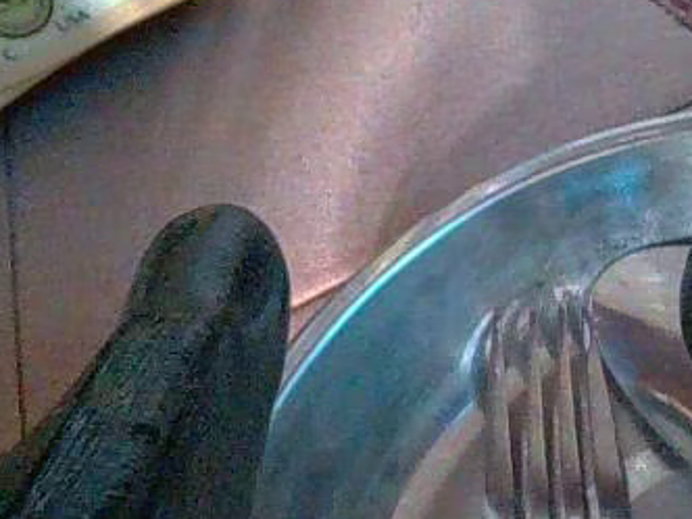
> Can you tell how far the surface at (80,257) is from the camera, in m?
0.223 meters
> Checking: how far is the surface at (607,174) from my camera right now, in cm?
14.3 centimeters
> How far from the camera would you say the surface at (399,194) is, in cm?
20.0 centimeters
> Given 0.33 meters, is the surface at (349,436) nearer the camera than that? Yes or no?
yes
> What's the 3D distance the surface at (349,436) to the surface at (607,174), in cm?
6.4 centimeters
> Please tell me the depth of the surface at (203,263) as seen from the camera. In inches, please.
3.6 inches
